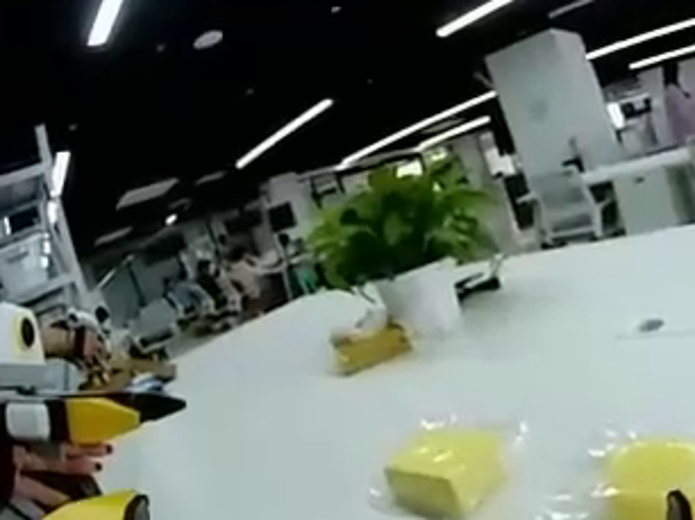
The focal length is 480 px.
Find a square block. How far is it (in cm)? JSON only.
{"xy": [446, 471], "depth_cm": 36.9}
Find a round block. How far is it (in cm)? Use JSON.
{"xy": [648, 484], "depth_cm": 26.3}
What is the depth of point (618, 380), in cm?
48.2
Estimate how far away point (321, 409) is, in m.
0.712
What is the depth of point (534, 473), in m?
0.385
